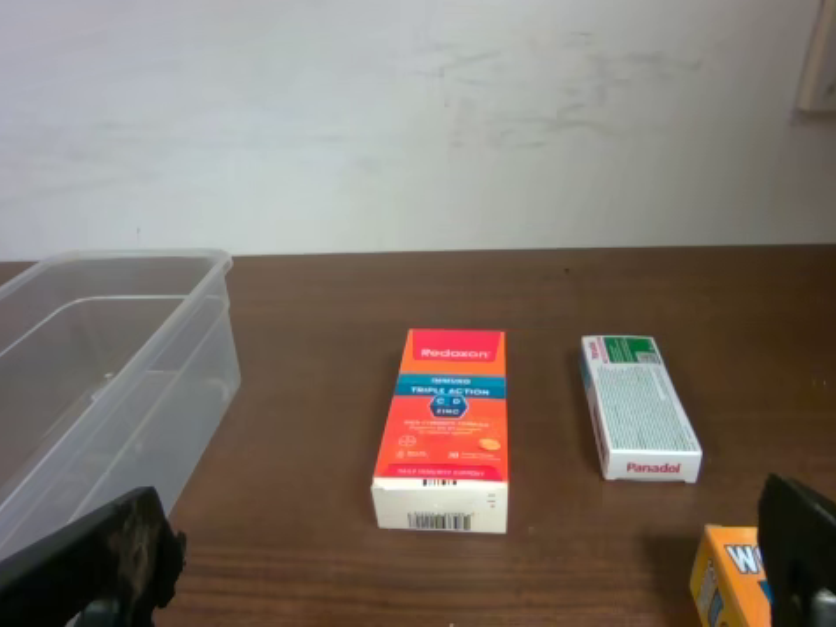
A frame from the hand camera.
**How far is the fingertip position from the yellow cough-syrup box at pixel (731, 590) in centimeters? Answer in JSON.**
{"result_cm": 18.9}

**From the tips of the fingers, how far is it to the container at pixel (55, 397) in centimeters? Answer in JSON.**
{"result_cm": 40.6}

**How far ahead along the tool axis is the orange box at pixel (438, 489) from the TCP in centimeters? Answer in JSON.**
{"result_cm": 14.8}

